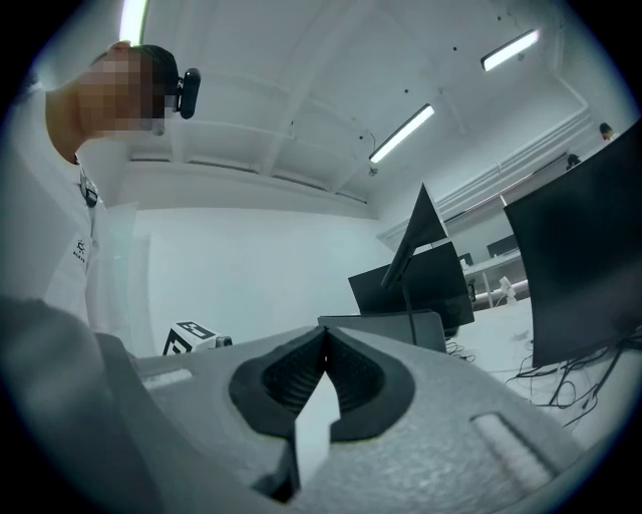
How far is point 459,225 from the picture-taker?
2.631m

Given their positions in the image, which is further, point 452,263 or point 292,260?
point 292,260

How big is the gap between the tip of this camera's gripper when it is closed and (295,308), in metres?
1.818

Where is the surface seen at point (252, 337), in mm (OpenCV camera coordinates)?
(-752, 892, 1414)

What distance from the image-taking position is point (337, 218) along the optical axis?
118.12 inches

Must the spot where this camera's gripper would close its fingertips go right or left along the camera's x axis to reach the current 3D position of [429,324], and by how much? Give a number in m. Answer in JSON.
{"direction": "right", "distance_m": 0.378}

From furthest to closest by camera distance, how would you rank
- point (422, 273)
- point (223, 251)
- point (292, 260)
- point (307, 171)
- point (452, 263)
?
1. point (307, 171)
2. point (292, 260)
3. point (223, 251)
4. point (422, 273)
5. point (452, 263)

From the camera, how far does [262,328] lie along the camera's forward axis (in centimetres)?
150.5

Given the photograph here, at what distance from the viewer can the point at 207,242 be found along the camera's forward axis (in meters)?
1.568

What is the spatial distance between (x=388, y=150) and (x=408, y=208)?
1.610 meters

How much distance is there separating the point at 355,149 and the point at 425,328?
3.196 meters

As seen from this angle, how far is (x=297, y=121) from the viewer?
75.91 inches

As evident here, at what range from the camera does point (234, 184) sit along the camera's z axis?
7.147ft

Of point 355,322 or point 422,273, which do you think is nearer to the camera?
point 422,273

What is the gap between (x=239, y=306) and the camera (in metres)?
1.481

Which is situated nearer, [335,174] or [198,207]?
[198,207]

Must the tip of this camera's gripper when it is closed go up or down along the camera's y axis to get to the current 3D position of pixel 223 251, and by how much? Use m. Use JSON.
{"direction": "up", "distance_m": 0.087}

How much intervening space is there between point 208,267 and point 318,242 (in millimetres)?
1604

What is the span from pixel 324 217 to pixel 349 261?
95.3 cm

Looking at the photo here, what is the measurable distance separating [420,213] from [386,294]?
1.831 ft

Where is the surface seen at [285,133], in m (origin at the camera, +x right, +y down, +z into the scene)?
(-0.568, -1.845, 1.911)

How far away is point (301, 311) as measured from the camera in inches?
71.32

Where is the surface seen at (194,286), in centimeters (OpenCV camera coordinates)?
(-137.6, 34.6, 131.8)

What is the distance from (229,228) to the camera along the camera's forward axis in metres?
1.789

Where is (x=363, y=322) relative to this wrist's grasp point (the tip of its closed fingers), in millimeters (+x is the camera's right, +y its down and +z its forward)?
(210, 287, 594)

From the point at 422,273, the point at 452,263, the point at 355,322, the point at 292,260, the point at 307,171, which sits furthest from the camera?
the point at 307,171

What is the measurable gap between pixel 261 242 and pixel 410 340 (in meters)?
1.922
